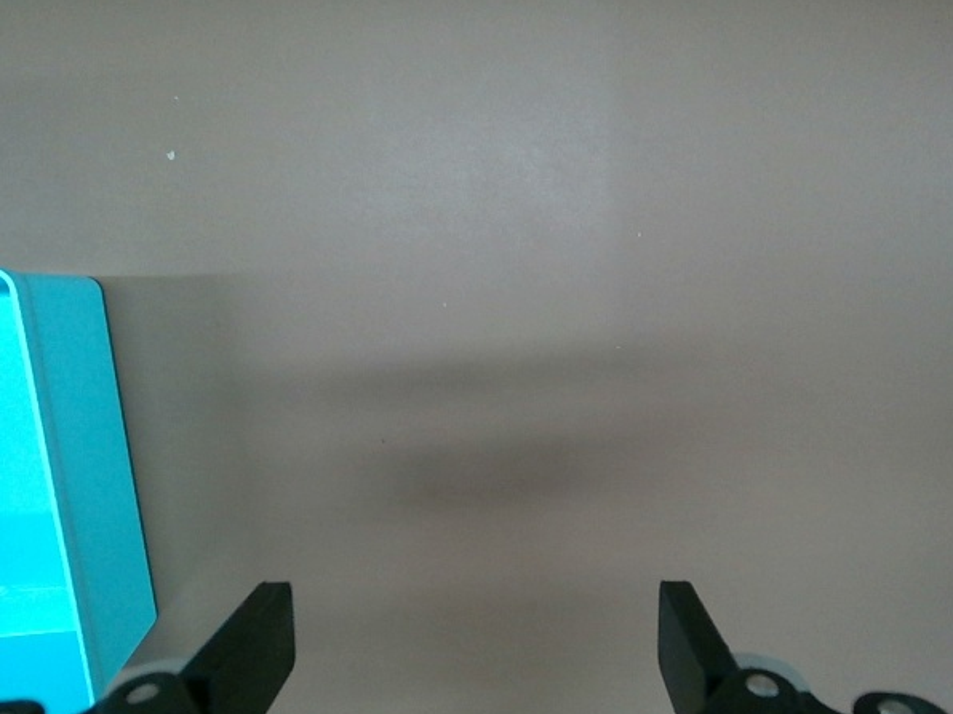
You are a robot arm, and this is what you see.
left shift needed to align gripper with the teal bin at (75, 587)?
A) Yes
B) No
A)

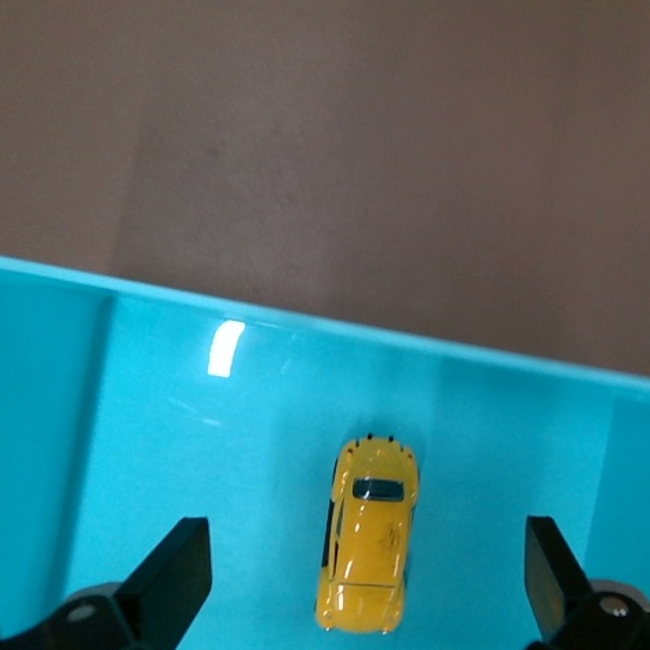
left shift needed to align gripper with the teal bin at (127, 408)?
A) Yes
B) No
A)

